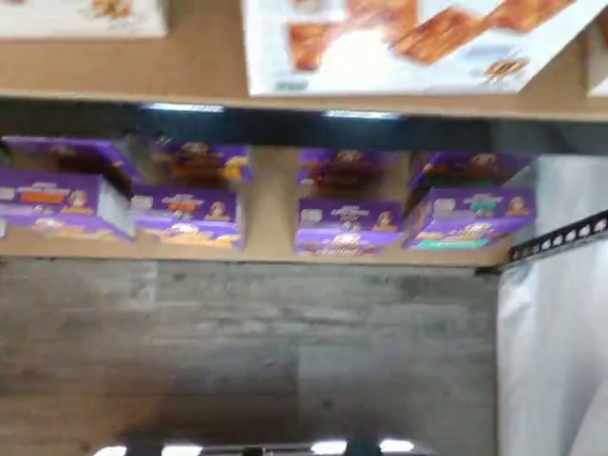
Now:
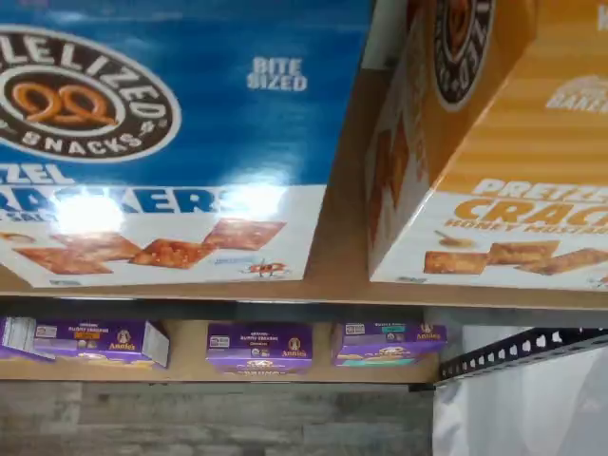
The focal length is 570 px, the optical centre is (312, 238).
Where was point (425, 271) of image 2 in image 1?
out of view
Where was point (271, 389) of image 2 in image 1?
[339, 272]
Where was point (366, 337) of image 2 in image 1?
[455, 213]
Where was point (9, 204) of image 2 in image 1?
out of view
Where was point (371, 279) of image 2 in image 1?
[592, 91]
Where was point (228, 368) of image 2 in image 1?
[309, 245]
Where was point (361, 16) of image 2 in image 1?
out of view
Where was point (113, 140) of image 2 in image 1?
out of view
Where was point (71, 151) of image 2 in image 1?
out of view
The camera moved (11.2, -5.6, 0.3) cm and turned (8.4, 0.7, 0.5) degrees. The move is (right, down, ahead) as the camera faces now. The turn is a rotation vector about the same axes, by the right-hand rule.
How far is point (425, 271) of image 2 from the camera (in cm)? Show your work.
Same point in image 1: out of view, so can't triangulate
Depth ≈ 28.6 cm
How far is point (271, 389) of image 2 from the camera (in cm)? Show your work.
Same point in image 1: (339, 272)
Lens distortion: small
With the camera's turn undone = (339, 272) rotated by (-8.4, -0.7, -0.5) degrees = (333, 357)
Shift in x = 333 − 271 = 62 px
Pixels from centre = 333 − 312 = 21 px
Depth = (focal length × move right − pixels from centre × move ahead) / shift = (570 × 11.2 − 21 × 0.3) / 62 = (6384 − 6.3) / 62 = 6377.7 / 62 = 102.9 cm
